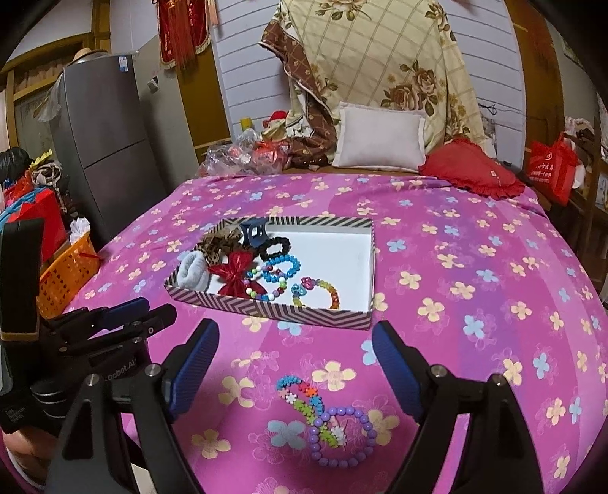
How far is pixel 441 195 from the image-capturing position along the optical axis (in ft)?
1.778

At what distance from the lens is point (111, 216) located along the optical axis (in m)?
1.056

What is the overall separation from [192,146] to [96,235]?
3.013 feet

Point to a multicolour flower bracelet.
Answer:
[304,399]

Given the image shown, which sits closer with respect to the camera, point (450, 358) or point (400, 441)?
point (400, 441)

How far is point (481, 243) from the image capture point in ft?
1.174

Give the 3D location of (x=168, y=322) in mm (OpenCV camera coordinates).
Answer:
(-106, 53, 173)

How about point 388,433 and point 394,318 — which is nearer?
point 388,433

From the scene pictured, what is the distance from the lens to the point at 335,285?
342 millimetres

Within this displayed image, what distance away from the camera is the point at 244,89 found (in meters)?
1.073

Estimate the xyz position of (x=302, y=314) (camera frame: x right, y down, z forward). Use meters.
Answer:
(0.011, 0.066, 0.281)

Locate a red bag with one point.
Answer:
(551,169)

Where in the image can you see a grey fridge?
(103, 144)

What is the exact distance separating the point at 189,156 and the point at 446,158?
1.622 m

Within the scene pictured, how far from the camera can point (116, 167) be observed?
101.5cm

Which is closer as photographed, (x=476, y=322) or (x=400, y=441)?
(x=400, y=441)

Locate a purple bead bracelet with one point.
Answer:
(342, 437)

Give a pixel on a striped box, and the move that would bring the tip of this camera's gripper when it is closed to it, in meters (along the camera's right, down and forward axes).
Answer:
(266, 309), offset (-0.036, 0.027, 0.167)

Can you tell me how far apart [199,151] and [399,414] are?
171.7 cm

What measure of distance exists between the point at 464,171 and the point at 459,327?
0.620 m

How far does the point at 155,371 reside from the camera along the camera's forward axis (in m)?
0.070

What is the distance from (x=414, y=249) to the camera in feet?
1.253
